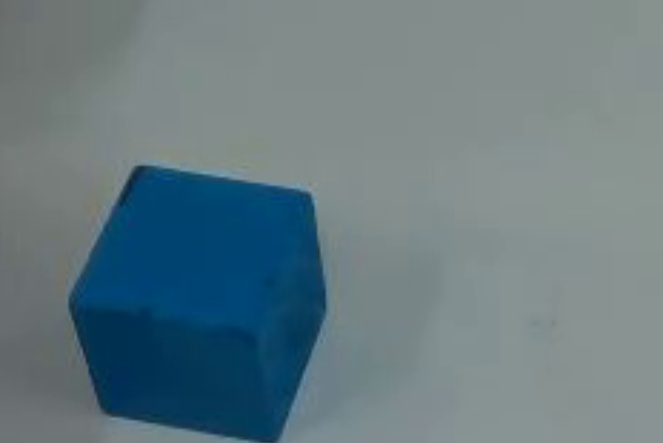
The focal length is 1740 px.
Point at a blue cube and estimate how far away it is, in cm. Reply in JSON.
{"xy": [198, 301], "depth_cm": 43.6}
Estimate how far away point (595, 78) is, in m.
0.556
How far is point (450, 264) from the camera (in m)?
0.508
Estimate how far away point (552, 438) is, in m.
0.468
